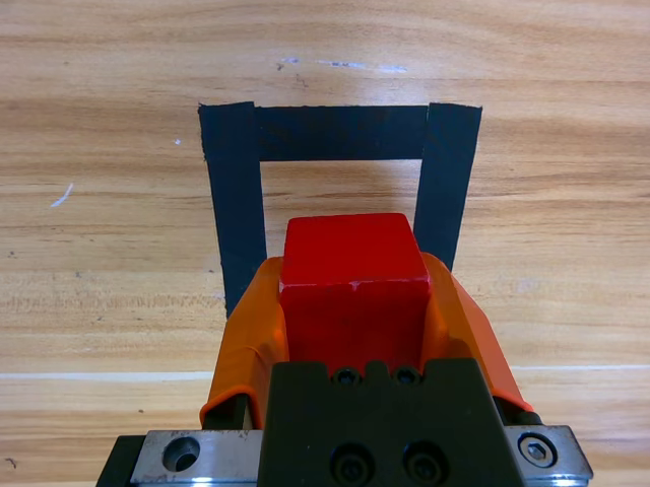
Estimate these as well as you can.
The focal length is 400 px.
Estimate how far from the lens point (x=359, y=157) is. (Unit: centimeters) The depth is 15.2 centimeters.
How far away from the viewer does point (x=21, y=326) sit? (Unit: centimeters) Approximately 18.6 centimeters.
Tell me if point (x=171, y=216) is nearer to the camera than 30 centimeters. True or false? true
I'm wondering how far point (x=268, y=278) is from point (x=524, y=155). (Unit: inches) Roughly 4.3 inches.
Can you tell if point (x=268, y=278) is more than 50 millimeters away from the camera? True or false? true
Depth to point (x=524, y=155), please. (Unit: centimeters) It's 15.4 centimeters away.
